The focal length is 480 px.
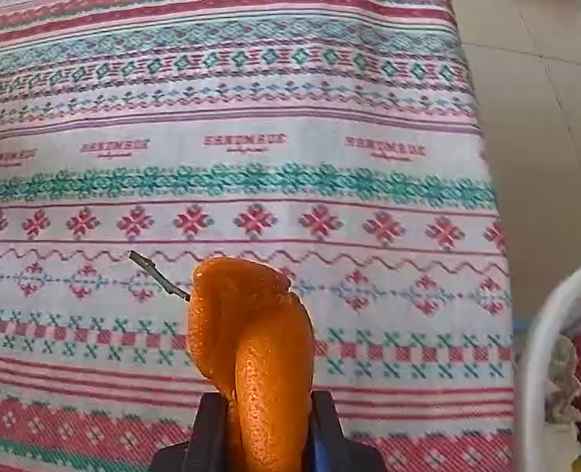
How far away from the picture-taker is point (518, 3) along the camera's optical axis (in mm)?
875

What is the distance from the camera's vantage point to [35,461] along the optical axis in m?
0.16

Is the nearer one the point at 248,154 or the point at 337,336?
the point at 337,336

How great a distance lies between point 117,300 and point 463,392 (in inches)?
5.83

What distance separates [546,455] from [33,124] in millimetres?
323

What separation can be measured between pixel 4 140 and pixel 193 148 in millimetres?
130

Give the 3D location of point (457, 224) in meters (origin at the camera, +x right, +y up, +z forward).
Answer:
(0.077, 0.006, 0.213)

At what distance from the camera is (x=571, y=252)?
557mm

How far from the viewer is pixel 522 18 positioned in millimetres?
841

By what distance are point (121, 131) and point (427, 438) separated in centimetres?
21.4

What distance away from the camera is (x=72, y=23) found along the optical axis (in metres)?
0.32

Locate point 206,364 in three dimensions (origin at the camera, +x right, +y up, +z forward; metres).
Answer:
(-0.019, -0.030, 0.108)

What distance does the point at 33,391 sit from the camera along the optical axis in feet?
0.57

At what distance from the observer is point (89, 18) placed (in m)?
0.32

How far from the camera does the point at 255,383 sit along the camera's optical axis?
101 millimetres

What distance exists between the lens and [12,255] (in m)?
0.21

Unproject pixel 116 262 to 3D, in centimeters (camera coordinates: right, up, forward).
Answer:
(-7.8, -1.1, 20.6)

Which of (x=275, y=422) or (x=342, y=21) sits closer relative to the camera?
(x=275, y=422)

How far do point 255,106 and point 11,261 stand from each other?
0.15 m

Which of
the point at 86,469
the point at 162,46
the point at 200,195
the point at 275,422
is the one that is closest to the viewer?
the point at 275,422

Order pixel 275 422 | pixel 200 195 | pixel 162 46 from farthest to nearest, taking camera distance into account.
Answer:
pixel 162 46
pixel 200 195
pixel 275 422

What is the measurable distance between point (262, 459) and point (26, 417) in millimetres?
132

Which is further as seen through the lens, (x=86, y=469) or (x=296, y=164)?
(x=296, y=164)
